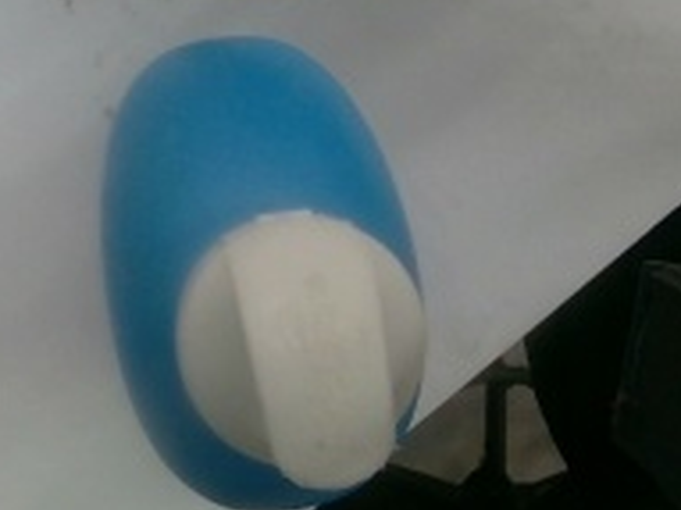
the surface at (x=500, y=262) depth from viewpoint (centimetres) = 31.5
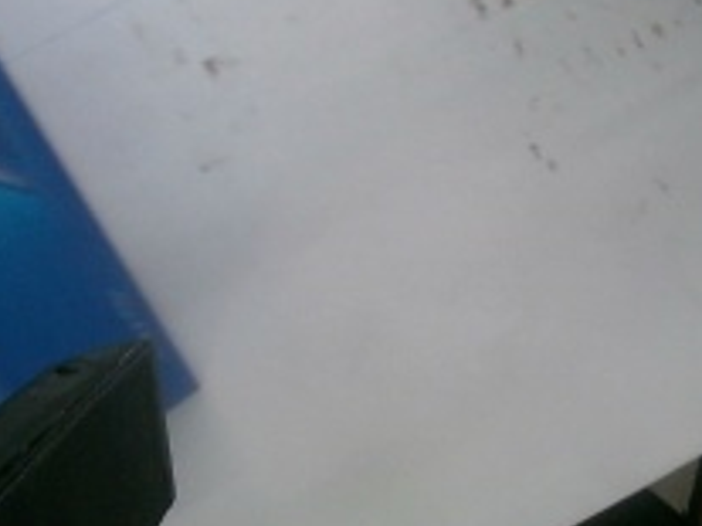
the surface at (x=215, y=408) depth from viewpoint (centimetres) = 33.1
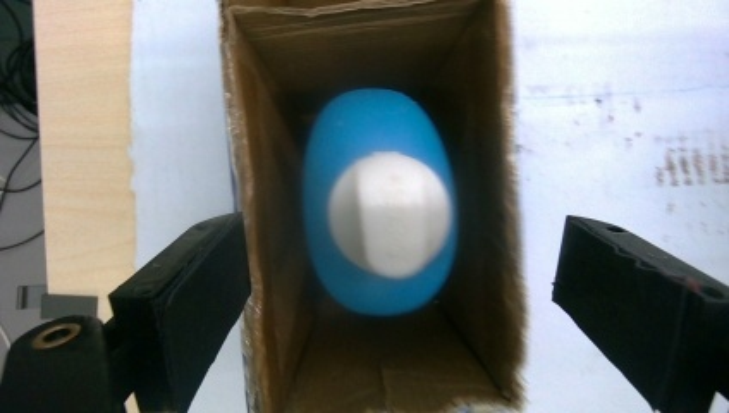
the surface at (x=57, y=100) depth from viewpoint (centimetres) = 31.1
